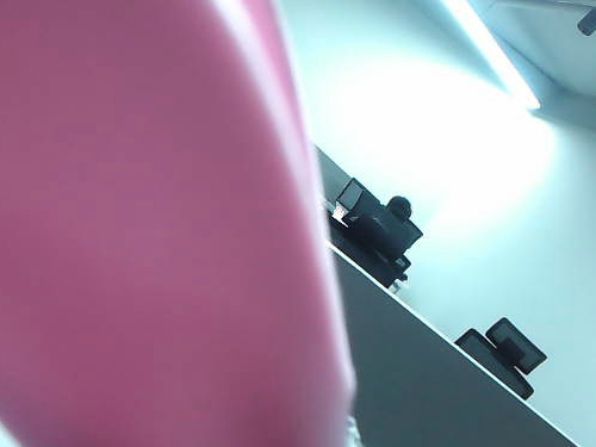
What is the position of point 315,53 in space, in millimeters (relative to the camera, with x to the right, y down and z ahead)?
(142, -1385, 4448)

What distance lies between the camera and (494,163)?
179.83 inches

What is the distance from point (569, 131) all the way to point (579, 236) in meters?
1.01

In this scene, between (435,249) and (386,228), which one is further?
(435,249)

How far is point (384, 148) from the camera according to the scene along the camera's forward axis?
15.540 feet

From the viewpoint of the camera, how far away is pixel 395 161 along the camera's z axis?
4.79 m

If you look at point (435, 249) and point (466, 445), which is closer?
point (466, 445)

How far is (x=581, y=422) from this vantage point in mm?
2993

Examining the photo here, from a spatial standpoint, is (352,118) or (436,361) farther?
(352,118)

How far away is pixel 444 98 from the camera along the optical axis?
4.69 meters

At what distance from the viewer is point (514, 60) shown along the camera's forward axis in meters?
4.48

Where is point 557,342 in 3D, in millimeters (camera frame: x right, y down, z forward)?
(1614, 742, 3329)

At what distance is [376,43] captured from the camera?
176.95 inches

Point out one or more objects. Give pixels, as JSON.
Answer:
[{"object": "can", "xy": [104, 252]}]

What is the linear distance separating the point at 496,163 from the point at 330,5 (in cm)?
188.0

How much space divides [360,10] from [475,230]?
6.536 ft

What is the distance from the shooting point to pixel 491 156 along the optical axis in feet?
15.43

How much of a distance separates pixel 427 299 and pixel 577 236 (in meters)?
1.18
